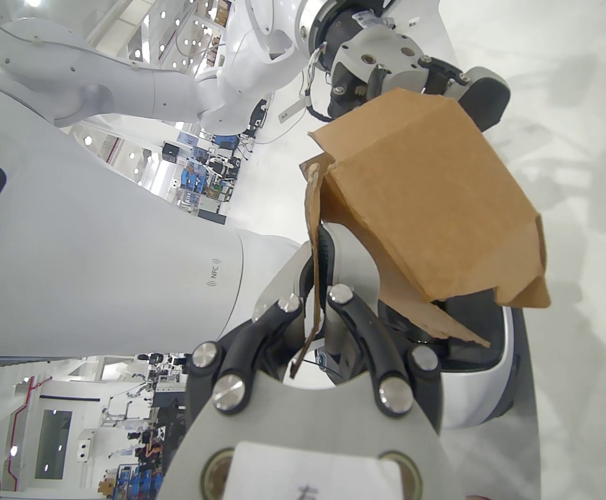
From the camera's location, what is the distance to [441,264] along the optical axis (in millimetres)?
101

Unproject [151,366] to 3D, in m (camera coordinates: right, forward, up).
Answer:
(-2.732, 3.732, -2.237)

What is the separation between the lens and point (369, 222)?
0.104 meters

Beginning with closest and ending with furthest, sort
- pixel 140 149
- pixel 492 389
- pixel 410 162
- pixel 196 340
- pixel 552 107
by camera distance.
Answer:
pixel 410 162 → pixel 552 107 → pixel 196 340 → pixel 492 389 → pixel 140 149

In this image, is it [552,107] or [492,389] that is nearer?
[552,107]

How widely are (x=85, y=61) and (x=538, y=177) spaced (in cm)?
57.6

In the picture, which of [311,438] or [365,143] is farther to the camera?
[365,143]

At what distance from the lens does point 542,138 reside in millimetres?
222

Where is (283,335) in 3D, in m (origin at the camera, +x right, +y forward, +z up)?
(-0.009, 0.082, -0.036)

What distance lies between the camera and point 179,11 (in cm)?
470.1

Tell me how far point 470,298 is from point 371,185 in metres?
0.641

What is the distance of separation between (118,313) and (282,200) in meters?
2.821

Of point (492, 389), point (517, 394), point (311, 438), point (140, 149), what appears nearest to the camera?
point (311, 438)

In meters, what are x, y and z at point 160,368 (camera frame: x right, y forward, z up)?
(-2.553, 3.704, -2.236)

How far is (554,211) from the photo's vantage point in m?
0.203

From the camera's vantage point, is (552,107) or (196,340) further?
(196,340)

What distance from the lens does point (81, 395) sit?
3518 mm

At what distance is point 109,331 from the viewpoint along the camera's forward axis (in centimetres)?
23.6

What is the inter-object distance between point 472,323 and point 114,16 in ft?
24.561

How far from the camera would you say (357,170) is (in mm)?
110

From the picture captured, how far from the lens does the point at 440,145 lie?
128 millimetres

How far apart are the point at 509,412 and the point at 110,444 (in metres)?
5.840

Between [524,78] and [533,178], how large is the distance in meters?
0.129
